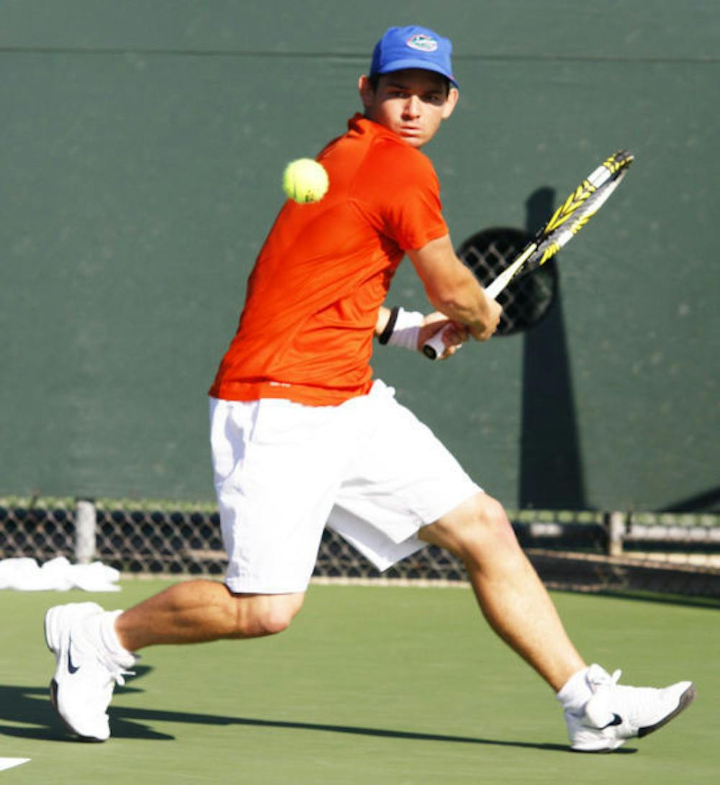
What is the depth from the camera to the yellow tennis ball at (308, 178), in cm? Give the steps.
Opposite edges: (282, 180), (328, 180)
Actual span parallel to the image plane ≈ 9.5 cm
Apparent span = 328 - 282 = 46 px
Focal length ≈ 3300 px
Depth = focal length * actual span / apparent span = 3300 * 9.5 / 46 = 681.5 cm
